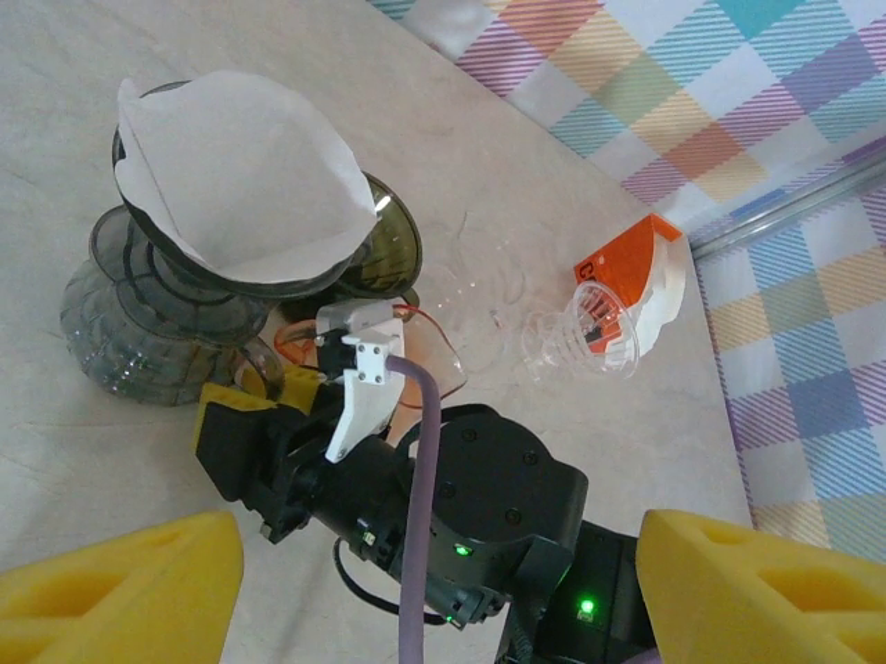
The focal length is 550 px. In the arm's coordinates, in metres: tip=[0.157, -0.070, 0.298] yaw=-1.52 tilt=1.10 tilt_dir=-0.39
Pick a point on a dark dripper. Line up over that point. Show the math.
Dark dripper: at (139, 256)
Going straight down, the gripper lands at: (100, 593)
Gap right in the image ≈ -0.038 m (as if seen from straight overhead; perspective puts the point's pixel right of the landing spot)
Gap up in the image ≈ 0.145 m
Image right, in the arm's axes = (cos(yaw), sin(yaw)) = (cos(-1.52), sin(-1.52)) = (0.051, -0.999)
Image up, in the arm's axes = (-sin(yaw), cos(yaw)) = (0.999, 0.051)
Move = gap right × image right + gap up × image up = -0.038 × (0.051, -0.999) + 0.145 × (0.999, 0.051) = (0.143, 0.045) m
Target = tip + move = (0.157, -0.070) + (0.143, 0.045) = (0.300, -0.025) m
Distance to move = √(0.143² + 0.045²) = 0.150 m
Already lined up (within 0.02 m)? 0.150 ≥ 0.02, so no
